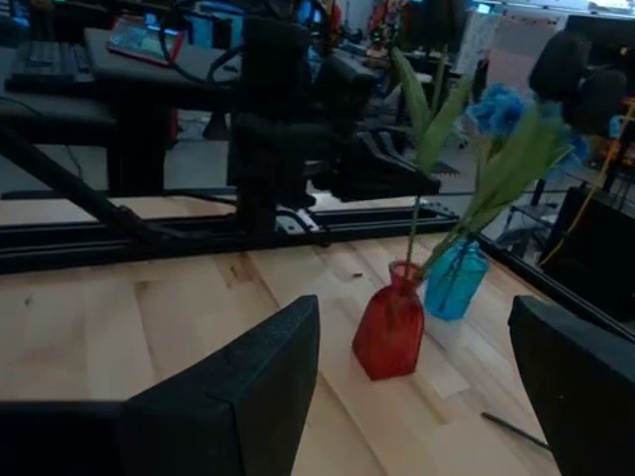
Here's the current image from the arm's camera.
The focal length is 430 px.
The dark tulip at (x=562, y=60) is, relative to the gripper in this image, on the right.
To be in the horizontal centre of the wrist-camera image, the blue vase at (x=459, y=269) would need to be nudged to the left.
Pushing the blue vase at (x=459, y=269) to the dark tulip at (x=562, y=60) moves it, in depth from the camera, closer
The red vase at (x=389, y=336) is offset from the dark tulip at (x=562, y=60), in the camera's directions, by 13 cm to the left, 23 cm down and 8 cm forward.
